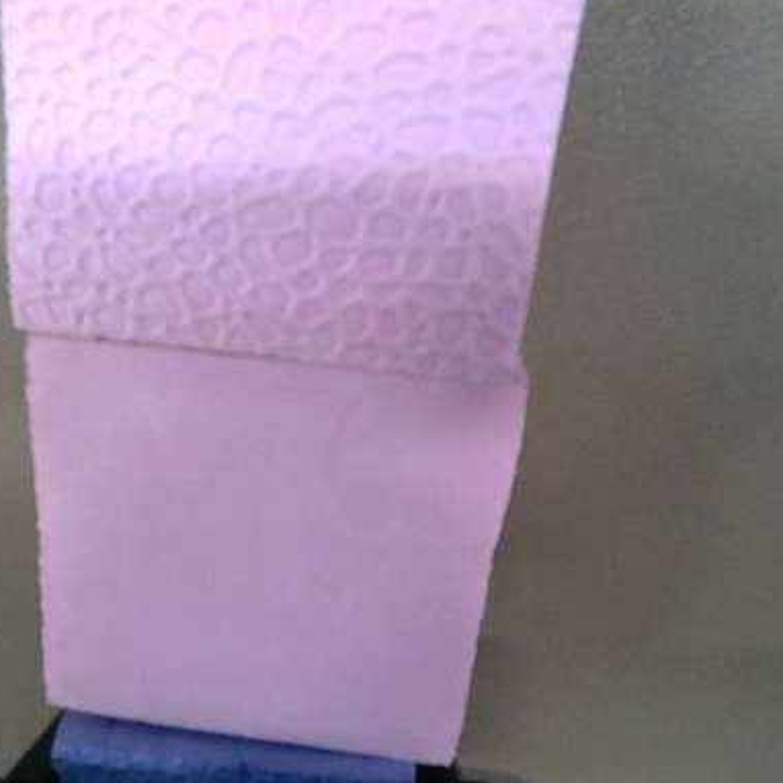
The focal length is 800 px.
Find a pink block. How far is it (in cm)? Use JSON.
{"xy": [271, 531], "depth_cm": 10.7}
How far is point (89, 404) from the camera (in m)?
0.103
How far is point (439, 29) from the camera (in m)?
0.080
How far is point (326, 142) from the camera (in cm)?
8.6
